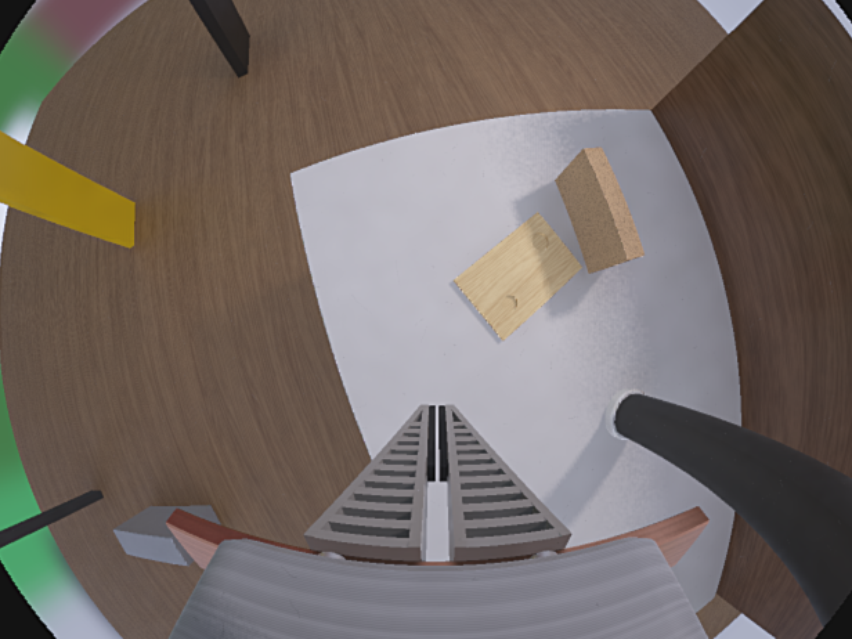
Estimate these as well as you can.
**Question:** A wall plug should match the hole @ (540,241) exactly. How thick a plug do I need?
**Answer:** about 2.9 cm

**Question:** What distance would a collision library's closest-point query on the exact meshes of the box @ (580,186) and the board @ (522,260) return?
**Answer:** about 1.2 cm

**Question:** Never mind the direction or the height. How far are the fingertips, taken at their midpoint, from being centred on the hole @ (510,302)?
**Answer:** about 14.4 cm

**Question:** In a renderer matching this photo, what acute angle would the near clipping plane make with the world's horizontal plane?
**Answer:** about 3°

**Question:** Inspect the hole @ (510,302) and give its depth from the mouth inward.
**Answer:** about 0.5 cm

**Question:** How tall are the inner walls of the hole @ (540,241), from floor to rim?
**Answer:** about 0.7 cm

